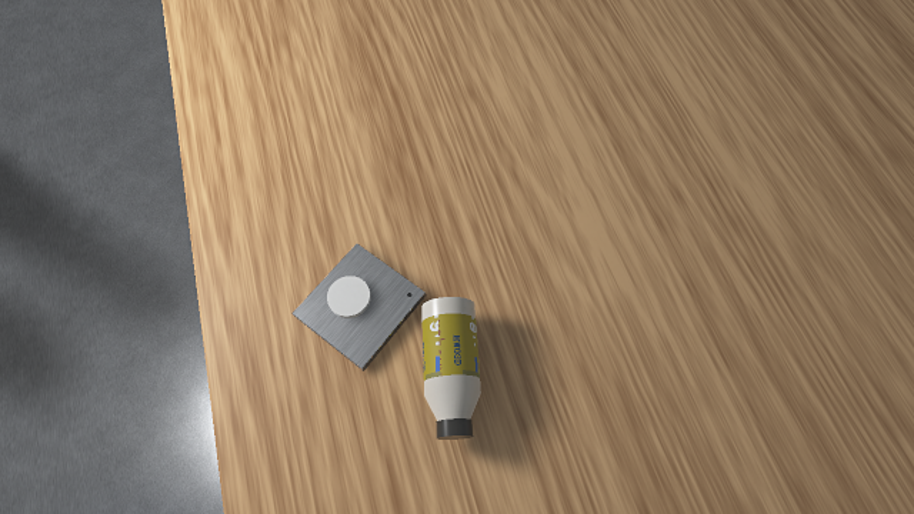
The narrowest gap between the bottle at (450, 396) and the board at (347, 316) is 0.013 m.
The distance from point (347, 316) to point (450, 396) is 0.125 m.
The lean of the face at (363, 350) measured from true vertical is 89°.
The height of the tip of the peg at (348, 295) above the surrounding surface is 0.007 m.
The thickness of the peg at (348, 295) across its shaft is 0.040 m.
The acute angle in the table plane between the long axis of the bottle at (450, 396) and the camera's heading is 3°.
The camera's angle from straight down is 24°.
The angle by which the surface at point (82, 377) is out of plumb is 90°.
